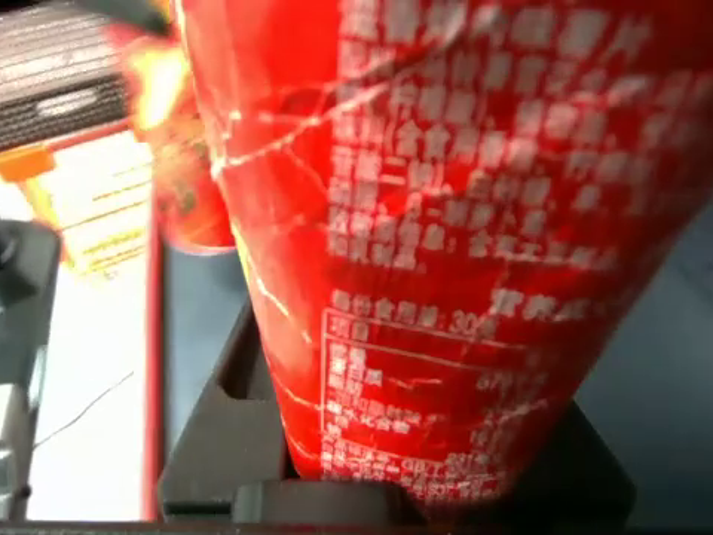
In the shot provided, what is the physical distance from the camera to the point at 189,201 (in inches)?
9.10

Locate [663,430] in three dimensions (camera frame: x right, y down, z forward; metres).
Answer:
(0.147, 0.078, 0.238)

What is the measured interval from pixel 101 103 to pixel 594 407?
26.65 inches

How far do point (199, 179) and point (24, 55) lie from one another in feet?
2.031

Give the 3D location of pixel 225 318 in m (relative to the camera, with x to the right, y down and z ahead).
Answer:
(-0.074, 0.029, 0.271)

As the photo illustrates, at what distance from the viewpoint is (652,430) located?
238 millimetres

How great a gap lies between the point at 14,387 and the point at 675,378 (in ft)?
1.510

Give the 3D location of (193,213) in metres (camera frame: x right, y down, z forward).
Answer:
(-0.080, -0.027, 0.235)

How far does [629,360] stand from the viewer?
263 mm

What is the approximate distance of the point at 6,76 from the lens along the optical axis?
23.99 inches

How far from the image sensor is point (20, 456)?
1.168 ft

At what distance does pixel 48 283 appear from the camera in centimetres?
45.6

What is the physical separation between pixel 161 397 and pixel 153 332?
0.130 ft

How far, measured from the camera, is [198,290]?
0.930ft

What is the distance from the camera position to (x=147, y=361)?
0.809 feet

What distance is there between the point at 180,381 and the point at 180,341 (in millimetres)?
25

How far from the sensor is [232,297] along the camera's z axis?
28.1 cm

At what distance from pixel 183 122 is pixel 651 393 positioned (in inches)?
10.32
